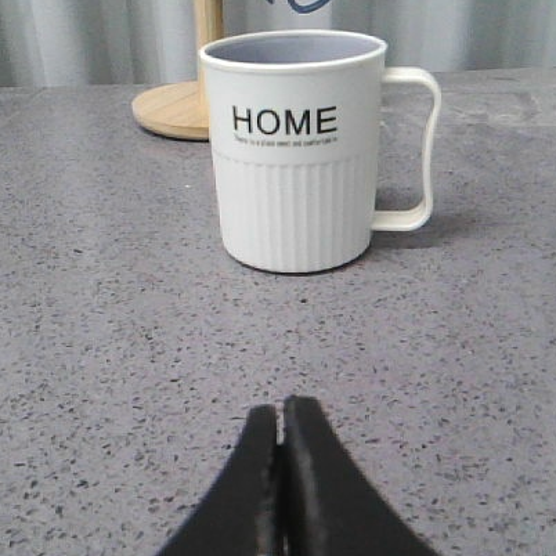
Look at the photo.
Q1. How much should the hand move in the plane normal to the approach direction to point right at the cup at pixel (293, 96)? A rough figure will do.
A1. 1 cm right, 4 cm up

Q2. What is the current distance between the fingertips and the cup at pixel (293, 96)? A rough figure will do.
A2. 17 cm

